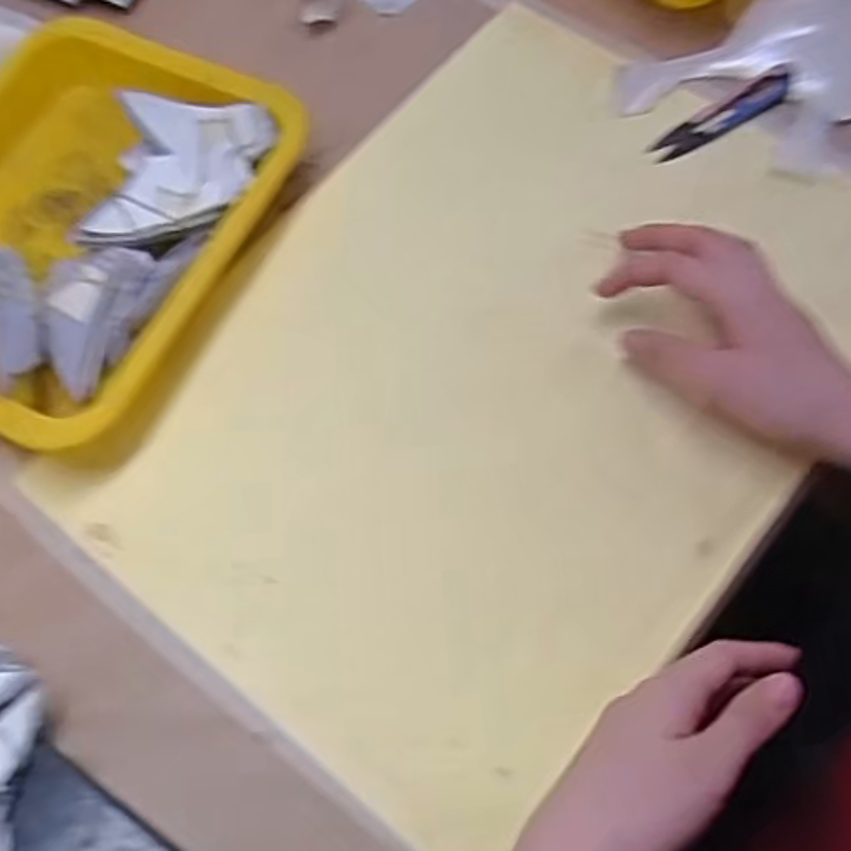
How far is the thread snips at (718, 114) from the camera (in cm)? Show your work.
Opposite edges: (648, 152), (788, 70)
Physical size ≈ 9.6 cm
Size in pixels = √((788 - 648)² + (152 - 70)²) = 162 px
Focal length ≈ 1000 px
Depth = focal length × physical size / size in pixels = 1000 × 9.6 / 162 = 59.3 cm
